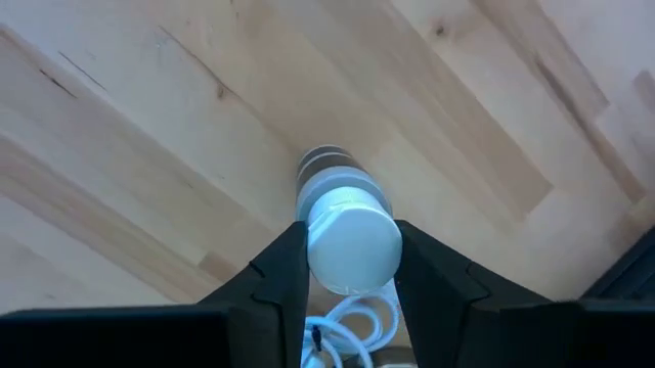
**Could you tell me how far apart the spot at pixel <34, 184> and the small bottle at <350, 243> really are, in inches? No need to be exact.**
about 7 inches

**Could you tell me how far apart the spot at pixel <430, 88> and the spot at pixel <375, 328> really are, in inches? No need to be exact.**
about 6 inches

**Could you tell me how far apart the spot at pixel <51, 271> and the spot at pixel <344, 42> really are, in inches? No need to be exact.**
about 8 inches

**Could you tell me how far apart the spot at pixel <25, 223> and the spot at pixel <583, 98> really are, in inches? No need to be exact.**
about 13 inches

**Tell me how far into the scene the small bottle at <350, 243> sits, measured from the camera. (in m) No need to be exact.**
about 0.09 meters

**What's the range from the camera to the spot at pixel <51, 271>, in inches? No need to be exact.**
about 7 inches

